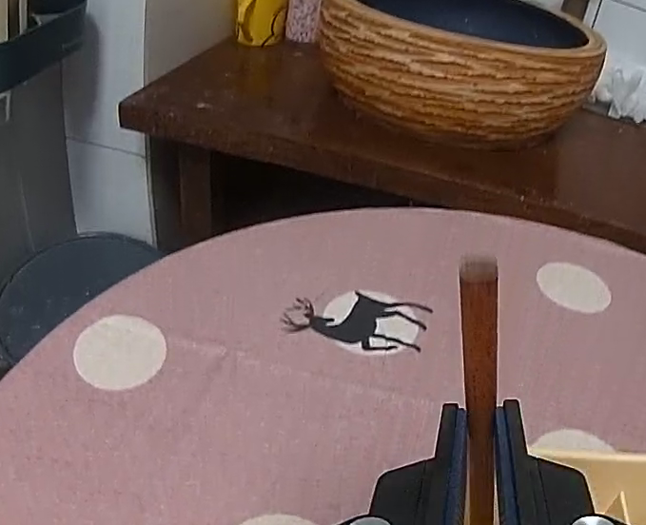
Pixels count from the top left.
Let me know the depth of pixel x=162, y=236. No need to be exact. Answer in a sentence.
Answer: From the lens, pixel x=162, y=236 is about 0.93 meters away.
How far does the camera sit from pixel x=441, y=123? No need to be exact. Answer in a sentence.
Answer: Pixel x=441, y=123 has a depth from the camera of 0.64 meters.
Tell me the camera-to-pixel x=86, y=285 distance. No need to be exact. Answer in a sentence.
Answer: From where the picture was taken, pixel x=86, y=285 is about 0.82 meters away.
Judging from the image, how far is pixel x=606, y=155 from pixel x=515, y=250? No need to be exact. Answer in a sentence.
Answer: The vector from pixel x=606, y=155 to pixel x=515, y=250 has a length of 0.31 meters.
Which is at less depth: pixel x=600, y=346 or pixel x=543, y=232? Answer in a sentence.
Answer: Out of pixel x=600, y=346 and pixel x=543, y=232, closest to the camera is pixel x=600, y=346.
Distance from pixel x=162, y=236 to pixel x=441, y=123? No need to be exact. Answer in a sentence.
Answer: The real-world distance between pixel x=441, y=123 and pixel x=162, y=236 is approximately 0.51 meters.
